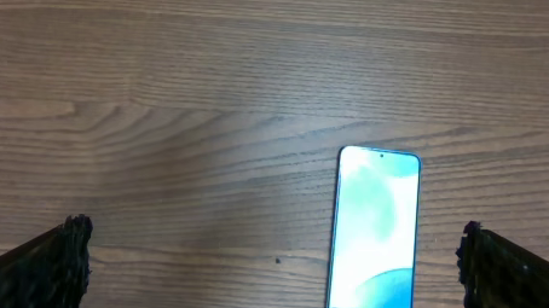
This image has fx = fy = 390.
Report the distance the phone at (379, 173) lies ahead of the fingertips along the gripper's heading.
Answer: 221 mm
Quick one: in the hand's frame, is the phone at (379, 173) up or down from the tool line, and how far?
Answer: 137 mm down
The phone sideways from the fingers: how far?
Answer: 90 mm to the right
